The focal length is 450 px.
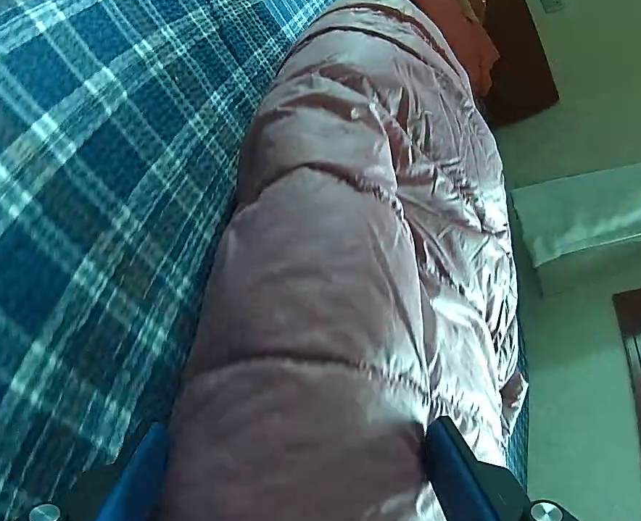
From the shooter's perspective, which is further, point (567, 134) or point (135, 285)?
point (567, 134)

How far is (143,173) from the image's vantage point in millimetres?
148

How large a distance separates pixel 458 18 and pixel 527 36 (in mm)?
556

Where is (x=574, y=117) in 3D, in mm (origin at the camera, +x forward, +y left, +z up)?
(1599, -1060, 625)

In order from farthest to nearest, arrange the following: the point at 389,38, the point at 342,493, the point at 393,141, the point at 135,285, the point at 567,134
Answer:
the point at 567,134 > the point at 389,38 > the point at 393,141 > the point at 135,285 > the point at 342,493

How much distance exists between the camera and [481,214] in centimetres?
20.5

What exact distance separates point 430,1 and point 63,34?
3.993 feet

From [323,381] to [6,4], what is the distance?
154 mm

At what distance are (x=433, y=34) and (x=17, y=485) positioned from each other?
0.28 m

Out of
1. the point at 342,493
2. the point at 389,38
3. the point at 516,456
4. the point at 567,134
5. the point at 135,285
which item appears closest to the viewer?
the point at 342,493

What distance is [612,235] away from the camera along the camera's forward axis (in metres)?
0.86

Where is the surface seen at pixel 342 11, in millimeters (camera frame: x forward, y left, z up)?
(223, -14, 140)

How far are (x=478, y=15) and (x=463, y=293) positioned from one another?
4.331ft

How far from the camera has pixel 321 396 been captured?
99mm

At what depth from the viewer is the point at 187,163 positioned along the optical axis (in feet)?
0.56

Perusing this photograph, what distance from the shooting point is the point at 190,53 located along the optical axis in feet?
0.61

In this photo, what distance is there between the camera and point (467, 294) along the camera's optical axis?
175mm

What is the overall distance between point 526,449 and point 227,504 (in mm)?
917

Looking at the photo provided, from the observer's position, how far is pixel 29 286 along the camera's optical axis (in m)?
0.10

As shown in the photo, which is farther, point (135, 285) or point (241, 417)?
point (135, 285)

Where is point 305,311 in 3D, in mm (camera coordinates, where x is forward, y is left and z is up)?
(111, 4, -13)

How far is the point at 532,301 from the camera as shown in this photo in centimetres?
111.6
